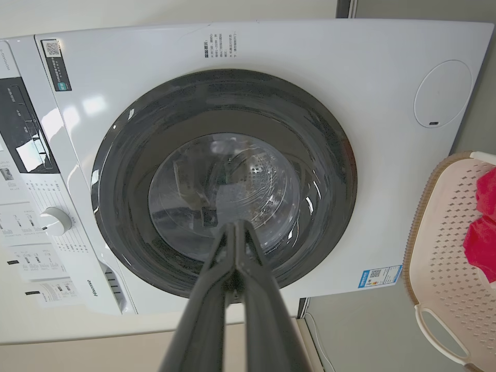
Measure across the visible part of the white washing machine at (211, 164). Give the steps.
Physical size ≈ 78.9 cm
Edges: (23, 177), (450, 149)
Apparent size = √((450 - 23)² + (177 - 149)²) = 428 px
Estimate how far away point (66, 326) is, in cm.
116.6
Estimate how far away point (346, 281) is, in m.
0.640
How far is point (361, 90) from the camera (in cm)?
40.0
